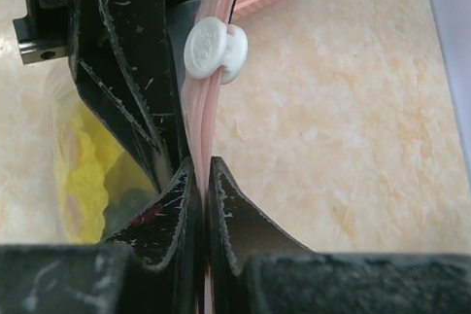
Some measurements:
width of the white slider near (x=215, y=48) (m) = 0.020
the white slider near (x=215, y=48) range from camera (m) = 0.132
